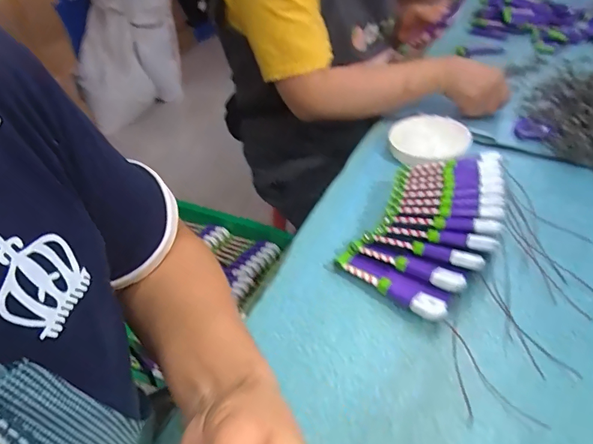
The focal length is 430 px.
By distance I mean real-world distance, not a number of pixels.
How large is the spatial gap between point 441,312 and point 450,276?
0.037 metres

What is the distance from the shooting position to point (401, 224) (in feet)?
1.505

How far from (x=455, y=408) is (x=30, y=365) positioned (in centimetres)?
29.7

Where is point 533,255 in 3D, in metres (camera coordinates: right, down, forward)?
(0.247, 0.035, 0.443)

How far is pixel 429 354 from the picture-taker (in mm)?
375

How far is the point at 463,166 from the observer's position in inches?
19.79

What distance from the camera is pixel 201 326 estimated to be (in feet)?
0.968

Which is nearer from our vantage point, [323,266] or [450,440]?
[450,440]

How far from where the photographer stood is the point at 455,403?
34.0 cm

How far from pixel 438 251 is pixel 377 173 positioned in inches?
7.80

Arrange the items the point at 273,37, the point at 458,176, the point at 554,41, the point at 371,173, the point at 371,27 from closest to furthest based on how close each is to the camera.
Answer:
1. the point at 458,176
2. the point at 371,173
3. the point at 273,37
4. the point at 371,27
5. the point at 554,41

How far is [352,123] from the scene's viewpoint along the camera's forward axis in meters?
0.768

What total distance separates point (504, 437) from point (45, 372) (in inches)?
12.18

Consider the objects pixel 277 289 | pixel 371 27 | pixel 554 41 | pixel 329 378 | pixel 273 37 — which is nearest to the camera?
pixel 329 378

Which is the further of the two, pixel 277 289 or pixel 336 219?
pixel 336 219

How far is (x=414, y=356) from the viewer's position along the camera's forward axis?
0.374 meters

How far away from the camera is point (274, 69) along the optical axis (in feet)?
2.272

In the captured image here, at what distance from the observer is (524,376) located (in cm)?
35.5

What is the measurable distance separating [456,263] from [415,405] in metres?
0.139

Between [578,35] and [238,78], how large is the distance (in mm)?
810

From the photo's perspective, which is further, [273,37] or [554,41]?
[554,41]

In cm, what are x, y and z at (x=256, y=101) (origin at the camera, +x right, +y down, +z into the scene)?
(-8.5, -25.5, 90.5)

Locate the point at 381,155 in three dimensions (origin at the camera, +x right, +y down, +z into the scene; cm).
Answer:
(12.2, -9.6, 61.5)
